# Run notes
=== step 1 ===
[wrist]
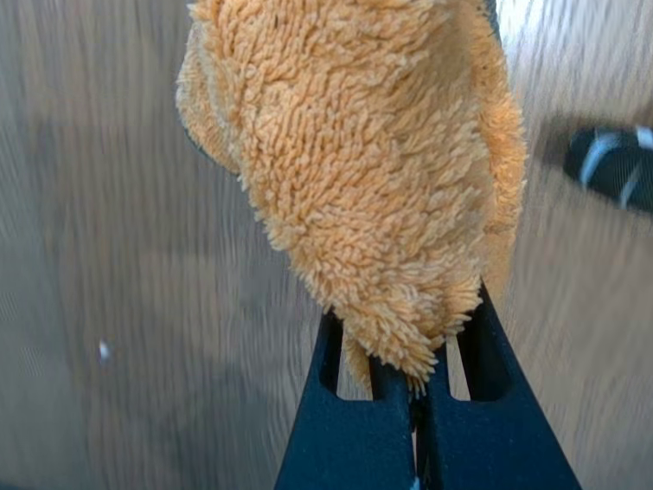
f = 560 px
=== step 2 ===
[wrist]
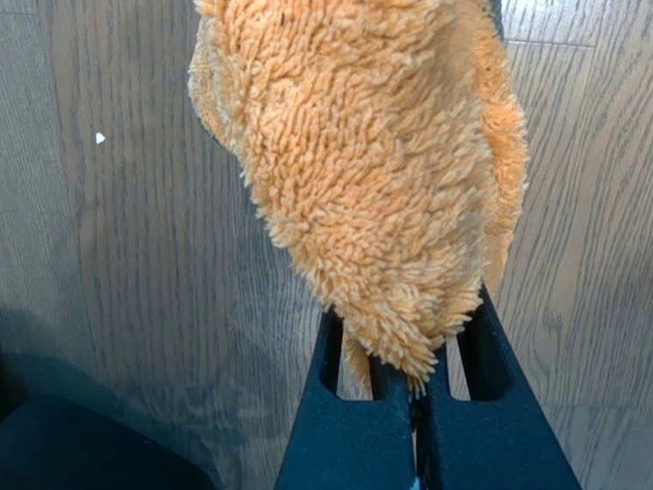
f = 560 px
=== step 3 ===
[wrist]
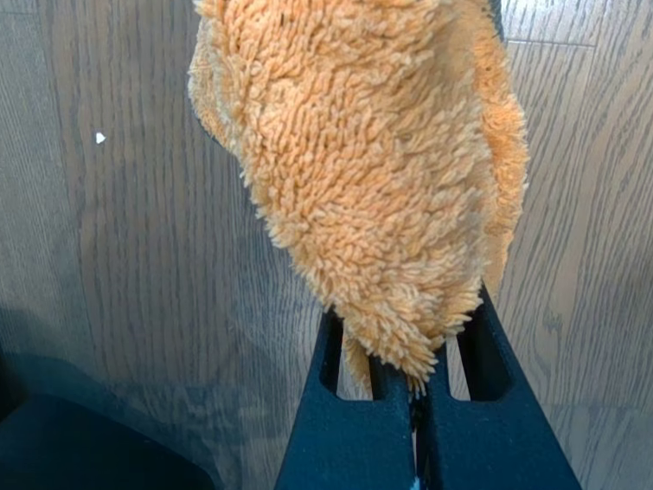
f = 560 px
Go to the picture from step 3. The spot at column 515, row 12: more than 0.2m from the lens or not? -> Yep
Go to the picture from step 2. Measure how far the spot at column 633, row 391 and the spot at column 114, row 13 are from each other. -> 0.537m
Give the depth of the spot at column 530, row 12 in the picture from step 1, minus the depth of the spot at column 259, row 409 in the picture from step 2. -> -0.189m
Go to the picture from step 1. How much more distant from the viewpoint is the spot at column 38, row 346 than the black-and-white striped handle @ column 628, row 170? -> 0.155m
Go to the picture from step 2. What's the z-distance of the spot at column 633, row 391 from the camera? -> 0.507m
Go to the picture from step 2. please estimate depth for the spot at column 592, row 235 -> 0.438m
